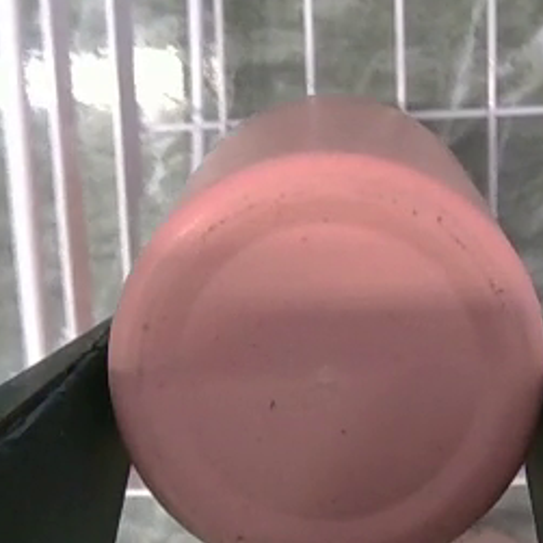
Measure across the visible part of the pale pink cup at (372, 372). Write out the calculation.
Actual span: about 5.9 cm
Edge pixels: (159, 231), (516, 468)
Span in the image = sqrt((516 - 159)^2 + (468 - 231)^2) = 429 px
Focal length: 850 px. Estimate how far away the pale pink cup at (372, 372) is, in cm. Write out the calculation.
Distance = focal length * actual span / span in the image = 850 * 5.9 / 429 = 11.7 cm
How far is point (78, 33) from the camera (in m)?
0.29
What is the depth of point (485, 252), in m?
0.11
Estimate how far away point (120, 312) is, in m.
0.11
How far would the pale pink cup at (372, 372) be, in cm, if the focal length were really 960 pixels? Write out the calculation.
Distance = focal length * actual span / span in the image = 960 * 5.9 / 429 = 13.2 cm
